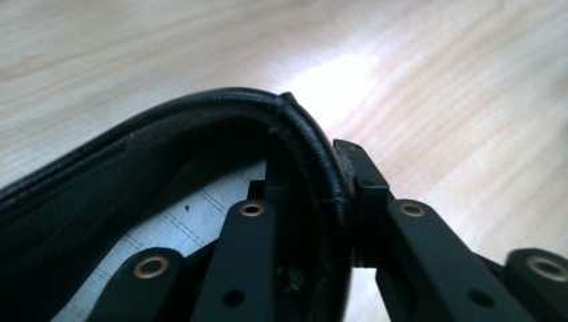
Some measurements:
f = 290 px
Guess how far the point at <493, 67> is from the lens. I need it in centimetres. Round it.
Approximately 20 centimetres.
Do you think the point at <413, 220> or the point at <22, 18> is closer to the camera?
The point at <413, 220> is the nearer one.
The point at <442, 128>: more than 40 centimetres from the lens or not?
No.
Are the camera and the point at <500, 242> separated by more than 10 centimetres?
Yes.
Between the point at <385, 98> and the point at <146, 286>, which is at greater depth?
Farther: the point at <385, 98>
